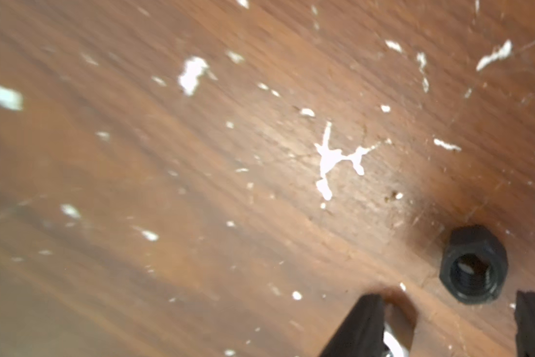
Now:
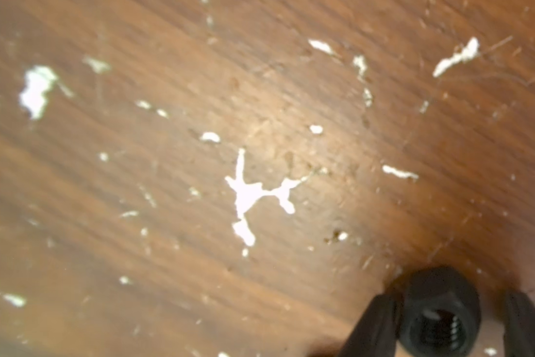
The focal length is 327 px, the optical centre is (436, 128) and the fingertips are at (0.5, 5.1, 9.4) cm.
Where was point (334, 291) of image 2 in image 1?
[389, 242]
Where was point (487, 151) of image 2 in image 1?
[516, 130]
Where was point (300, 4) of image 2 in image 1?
[381, 15]
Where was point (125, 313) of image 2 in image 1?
[227, 251]
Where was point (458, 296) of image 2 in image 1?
[490, 245]
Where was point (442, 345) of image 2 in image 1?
[477, 288]
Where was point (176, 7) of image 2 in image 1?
[295, 17]
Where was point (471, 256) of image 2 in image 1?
[501, 218]
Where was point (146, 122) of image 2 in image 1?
[264, 99]
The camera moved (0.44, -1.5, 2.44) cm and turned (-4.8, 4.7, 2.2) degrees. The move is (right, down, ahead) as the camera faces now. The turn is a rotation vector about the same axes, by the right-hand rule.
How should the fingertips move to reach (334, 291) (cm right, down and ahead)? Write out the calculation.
Same point in image 1: (389, 242)
Lens distortion: small
With the camera's turn undone = (389, 242) rotated by (4.8, -4.7, -2.2) degrees = (367, 216)
Shift in y = 216 − 291 = -75 px
Pixels from centre = 216 − 128 = 88 px
Depth = (focal length × move down − pixels from centre × move ahead) ÷ shift = (327 × (-1.5) − 88 × 2.44) ÷ (-75) = (-490.5 − 214.72) ÷ (-75) = -705.22 ÷ (-75) = 9.4 cm
Right of the camera ≈ -2.9 cm
Down from the camera ≈ 4.4 cm
From the fingertips = (right, down, depth) − fingertips = (-2.9, 4.4, 9.4) − (0.5, 5.1, 9.4) = (-3.4, -0.7, 0.0) cm
If I closed now, would that point be between the fingertips? maybe
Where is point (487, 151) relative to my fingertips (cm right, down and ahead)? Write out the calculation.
Same point in image 1: (516, 130)
Lens distortion: small
With the camera's turn undone = (516, 130) rotated by (4.8, -4.7, -2.2) degrees = (488, 100)
Shift in y = 100 − 151 = -51 px
Pixels from centre = 100 − 128 = -28 px
Depth = (focal length × move down − pixels from centre × move ahead) ÷ shift = (327 × (-1.5) − (-28) × 2.44) ÷ (-51) = (-490.5 − (-68.32)) ÷ (-51) = -422.18 ÷ (-51) = 8.3 cm
Right of the camera = (x − centre x) × depth ÷ focal length = (487 − 436) × 8.3 ÷ 327 = 1.3 cm
Down from the camera = (y − centre y) × depth ÷ focal length = (151 − 128) × 8.3 ÷ 327 = 0.6 cm
From the fingertips = (right, down, depth) − fingertips = (1.3, 0.6, 8.3) − (0.5, 5.1, 9.4) = (0.8, -4.5, -1.1) cm
If I closed now, would that point be between the fingertips? no
